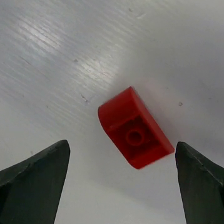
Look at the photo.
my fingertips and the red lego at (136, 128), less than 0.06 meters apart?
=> yes
